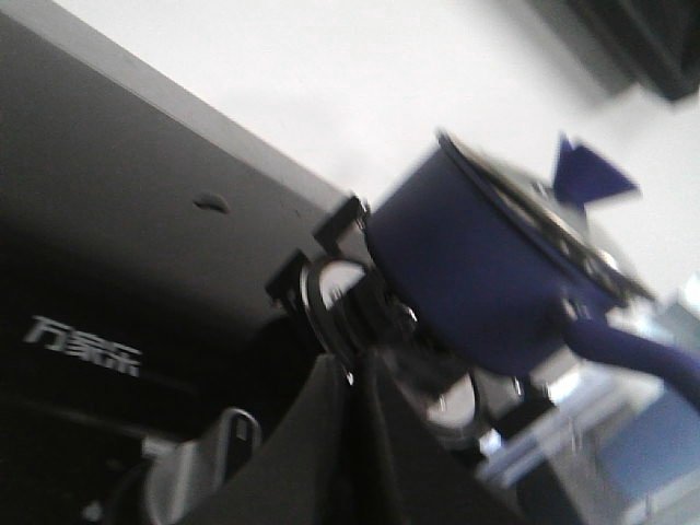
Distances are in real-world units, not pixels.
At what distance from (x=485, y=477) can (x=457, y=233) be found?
17.9 centimetres

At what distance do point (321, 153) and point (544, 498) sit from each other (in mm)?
398

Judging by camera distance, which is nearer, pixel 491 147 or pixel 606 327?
pixel 606 327

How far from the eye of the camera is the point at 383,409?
8.8cm

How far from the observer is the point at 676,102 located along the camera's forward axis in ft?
1.929

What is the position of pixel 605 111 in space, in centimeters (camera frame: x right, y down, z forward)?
(30.5, -15.5, 65.1)

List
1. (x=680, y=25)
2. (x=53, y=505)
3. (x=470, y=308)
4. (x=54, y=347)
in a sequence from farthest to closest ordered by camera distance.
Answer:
1. (x=680, y=25)
2. (x=470, y=308)
3. (x=54, y=347)
4. (x=53, y=505)

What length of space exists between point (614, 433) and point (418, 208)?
0.353m

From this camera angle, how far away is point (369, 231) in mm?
346

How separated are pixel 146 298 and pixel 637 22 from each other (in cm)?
50.8

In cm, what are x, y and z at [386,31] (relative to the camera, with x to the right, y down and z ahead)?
(3.7, -21.2, 54.8)

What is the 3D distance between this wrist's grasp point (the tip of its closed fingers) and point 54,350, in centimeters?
16.3

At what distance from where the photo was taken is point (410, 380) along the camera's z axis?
357 mm

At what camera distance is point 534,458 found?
1.442ft

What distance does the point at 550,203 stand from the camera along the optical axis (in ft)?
1.027

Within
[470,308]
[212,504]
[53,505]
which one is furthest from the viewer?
[470,308]

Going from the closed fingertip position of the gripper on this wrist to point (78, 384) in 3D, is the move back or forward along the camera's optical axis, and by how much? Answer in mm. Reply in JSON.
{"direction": "forward", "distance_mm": 104}

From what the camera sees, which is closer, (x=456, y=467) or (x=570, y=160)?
(x=456, y=467)

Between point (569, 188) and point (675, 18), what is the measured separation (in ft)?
1.177

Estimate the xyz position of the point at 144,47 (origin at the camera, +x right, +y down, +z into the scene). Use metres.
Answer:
(-0.193, -0.181, 0.511)

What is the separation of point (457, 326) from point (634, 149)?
510mm

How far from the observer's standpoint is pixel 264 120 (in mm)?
576

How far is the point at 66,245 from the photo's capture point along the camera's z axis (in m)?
0.275

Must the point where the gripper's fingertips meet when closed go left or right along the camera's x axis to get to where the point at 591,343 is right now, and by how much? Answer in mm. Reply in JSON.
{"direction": "right", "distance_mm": 119}

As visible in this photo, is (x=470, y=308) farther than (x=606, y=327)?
Yes

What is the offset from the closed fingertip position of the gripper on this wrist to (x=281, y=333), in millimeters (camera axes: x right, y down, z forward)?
(-43, 25, 224)

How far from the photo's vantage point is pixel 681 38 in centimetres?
56.6
